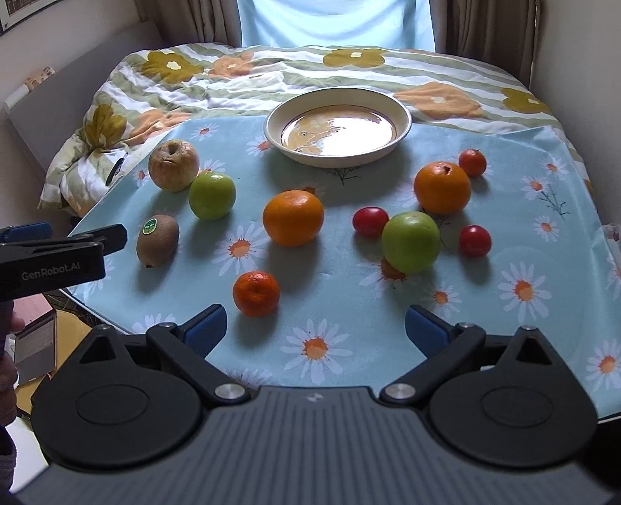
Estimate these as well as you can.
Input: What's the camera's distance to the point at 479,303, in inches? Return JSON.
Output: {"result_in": 8.8}
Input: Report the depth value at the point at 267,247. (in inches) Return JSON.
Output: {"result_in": 11.4}
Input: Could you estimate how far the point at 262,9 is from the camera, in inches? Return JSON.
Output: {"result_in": 51.1}
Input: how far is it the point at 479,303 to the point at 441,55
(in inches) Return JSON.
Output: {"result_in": 50.9}
